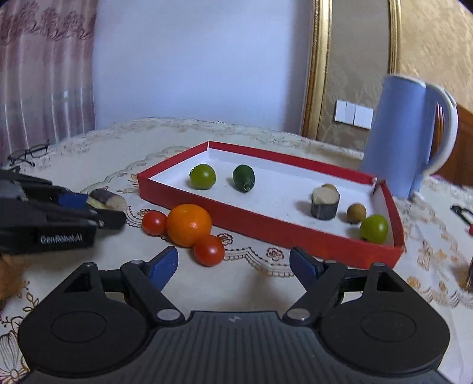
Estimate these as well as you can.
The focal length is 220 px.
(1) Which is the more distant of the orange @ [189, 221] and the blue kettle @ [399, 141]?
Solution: the blue kettle
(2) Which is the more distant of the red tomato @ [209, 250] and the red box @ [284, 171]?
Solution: the red box
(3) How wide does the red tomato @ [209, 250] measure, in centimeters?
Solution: about 2.6cm
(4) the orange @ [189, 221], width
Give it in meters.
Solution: about 0.043m
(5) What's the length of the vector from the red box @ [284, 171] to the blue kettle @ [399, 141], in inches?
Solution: about 9.0in
